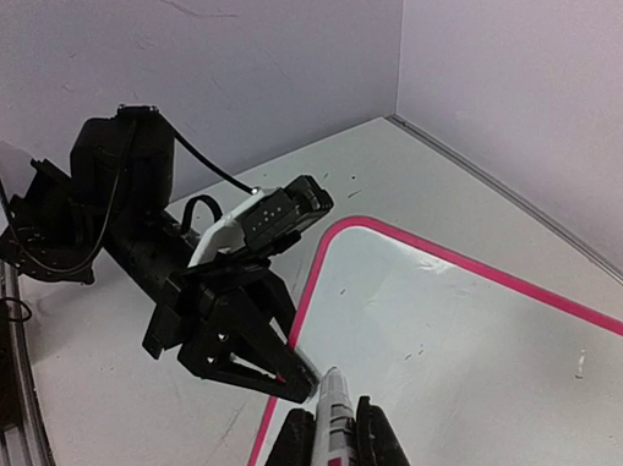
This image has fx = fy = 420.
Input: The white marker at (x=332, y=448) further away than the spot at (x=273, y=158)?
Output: No
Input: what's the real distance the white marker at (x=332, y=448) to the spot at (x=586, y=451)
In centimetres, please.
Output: Looks like 18.9 cm.
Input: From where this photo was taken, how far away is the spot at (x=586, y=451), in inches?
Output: Somewhere near 6.8 in.
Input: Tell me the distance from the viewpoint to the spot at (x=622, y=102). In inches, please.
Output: 16.3 in.
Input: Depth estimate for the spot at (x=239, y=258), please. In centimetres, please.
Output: I'd say 27.0 cm.
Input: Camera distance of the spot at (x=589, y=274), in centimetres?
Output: It's roughly 49.2 cm from the lens.
